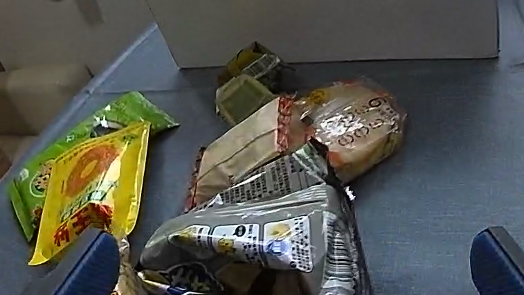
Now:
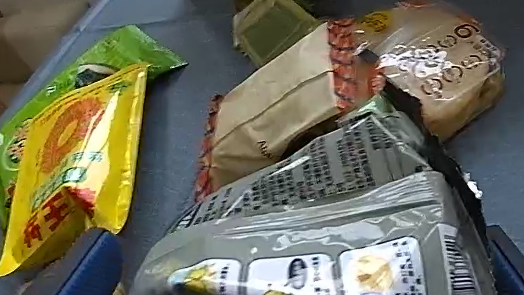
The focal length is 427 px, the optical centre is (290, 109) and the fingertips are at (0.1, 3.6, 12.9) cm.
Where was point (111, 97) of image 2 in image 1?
[123, 145]
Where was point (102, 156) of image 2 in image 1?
[117, 184]
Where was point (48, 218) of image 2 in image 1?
[75, 225]
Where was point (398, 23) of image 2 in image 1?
[331, 97]
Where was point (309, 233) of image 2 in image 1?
[249, 214]
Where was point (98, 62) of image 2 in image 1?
[110, 119]
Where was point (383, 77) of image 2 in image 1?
[312, 134]
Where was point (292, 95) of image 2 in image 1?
[251, 145]
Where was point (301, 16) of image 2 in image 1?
[263, 92]
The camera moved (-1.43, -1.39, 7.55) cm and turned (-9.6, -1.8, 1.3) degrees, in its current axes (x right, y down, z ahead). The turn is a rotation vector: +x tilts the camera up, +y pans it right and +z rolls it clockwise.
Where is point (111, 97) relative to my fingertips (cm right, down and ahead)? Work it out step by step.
In image 1: (123, 145)
Lens distortion: significant, but it mostly cancels in the depth
Corrected for the turn = (123, 145) rotated by (9.6, 1.8, -1.3) degrees = (138, 77)
Shift in x = 138 - 111 = 27 px
Pixels from centre = 138 - 290 = -152 px
Depth = (focal length · move right - pixels from centre · move ahead) / shift = (427 · (-1.43) - (-152) · 7.55) / 27 = (-610.61 - (-1147.6)) / 27 = 536.99 / 27 = 19.9 cm
Right of the camera ≈ -8.9 cm
Down from the camera ≈ -0.6 cm
From the fingertips = (right, down, depth) - fingertips = (-8.9, -0.6, 19.9) - (0.1, 3.6, 12.9) = (-9.0, -4.2, 7.0) cm
Would the fingertips close on that exact spot? no
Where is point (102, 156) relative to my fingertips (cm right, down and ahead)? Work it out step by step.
In image 1: (117, 184)
Lens distortion: too large to triangulate
Depth ≈ 17.3 cm
Right of the camera ≈ -8.2 cm
Down from the camera ≈ 2.0 cm
From the fingertips = (right, down, depth) - fingertips = (-8.2, 2.0, 17.3) - (0.1, 3.6, 12.9) = (-8.3, -1.6, 4.4) cm
Would the fingertips close on that exact spot? no
